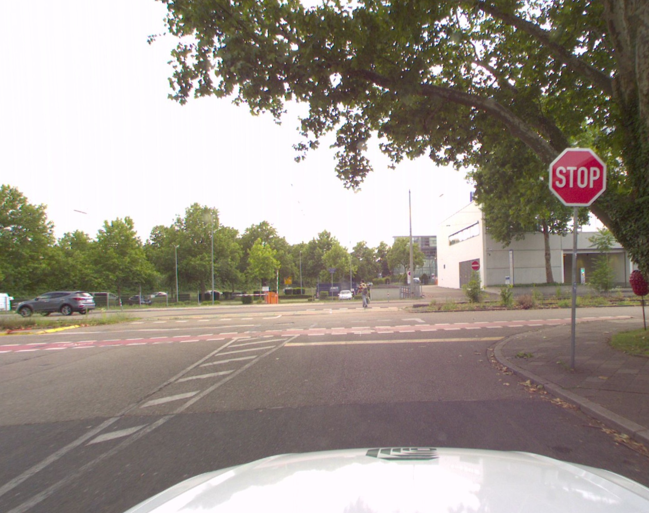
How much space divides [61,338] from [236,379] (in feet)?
39.4

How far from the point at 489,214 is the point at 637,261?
33.4 meters

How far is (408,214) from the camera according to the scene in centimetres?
3834

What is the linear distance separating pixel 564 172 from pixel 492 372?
3.43m

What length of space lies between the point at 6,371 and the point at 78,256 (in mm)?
61850

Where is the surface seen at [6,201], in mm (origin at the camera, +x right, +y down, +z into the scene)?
(-38644, -6520, 62172)

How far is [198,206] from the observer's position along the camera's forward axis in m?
83.7

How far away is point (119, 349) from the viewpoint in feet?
40.5

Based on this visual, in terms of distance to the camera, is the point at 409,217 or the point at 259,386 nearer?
the point at 259,386

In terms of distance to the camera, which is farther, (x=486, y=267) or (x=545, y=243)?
(x=486, y=267)

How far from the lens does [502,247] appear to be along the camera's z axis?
35692mm

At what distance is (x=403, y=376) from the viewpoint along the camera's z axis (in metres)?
6.79

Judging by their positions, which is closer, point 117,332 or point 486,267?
point 117,332

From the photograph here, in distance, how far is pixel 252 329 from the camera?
1553 centimetres

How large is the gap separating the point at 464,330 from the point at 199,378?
8365 millimetres

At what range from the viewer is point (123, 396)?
6565 millimetres

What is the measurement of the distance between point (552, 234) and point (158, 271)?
6555 centimetres

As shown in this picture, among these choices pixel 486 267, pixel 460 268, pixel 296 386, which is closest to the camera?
pixel 296 386

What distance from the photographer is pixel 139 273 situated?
71.4m

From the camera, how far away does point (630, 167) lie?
7.77 m

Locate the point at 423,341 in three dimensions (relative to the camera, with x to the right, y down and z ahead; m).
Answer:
(2.59, 2.14, 10.63)

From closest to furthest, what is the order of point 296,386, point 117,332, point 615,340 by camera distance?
point 296,386 < point 615,340 < point 117,332

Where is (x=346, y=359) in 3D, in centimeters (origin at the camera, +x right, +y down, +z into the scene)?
(50, 204, 863)
